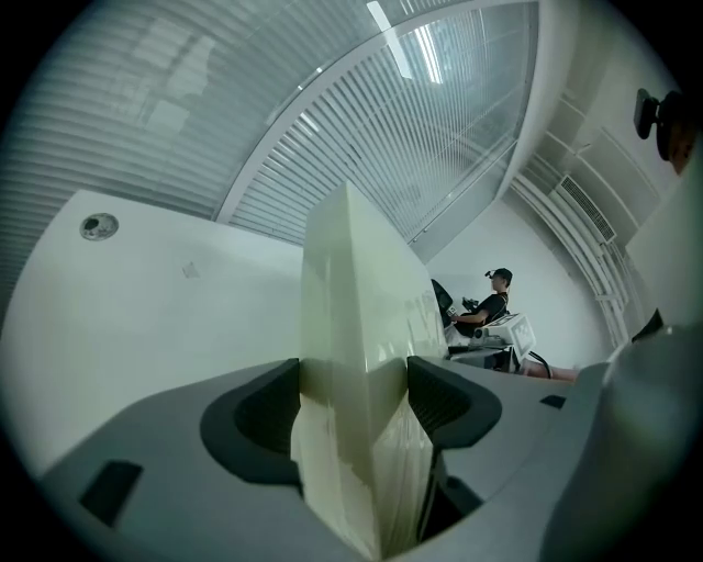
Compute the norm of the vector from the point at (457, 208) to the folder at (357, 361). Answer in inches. 60.6
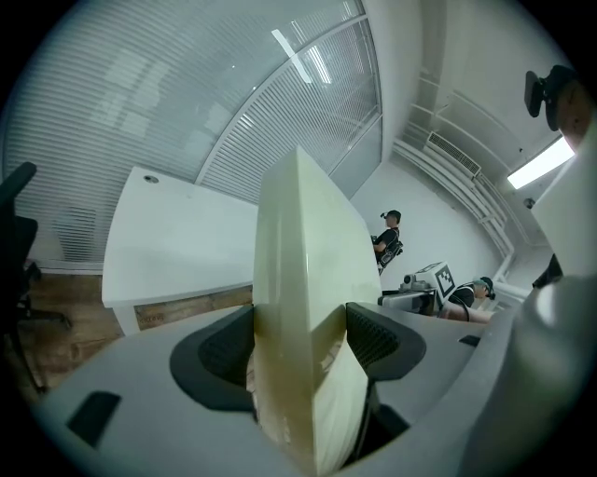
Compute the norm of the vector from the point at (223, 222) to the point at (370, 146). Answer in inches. 77.2
